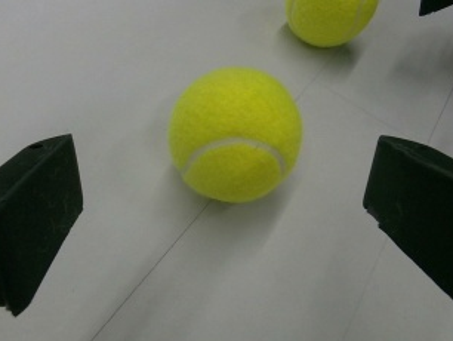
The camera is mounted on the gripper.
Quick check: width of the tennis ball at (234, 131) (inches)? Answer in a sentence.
The physical width of the tennis ball at (234, 131) comes out to 2.3 in.
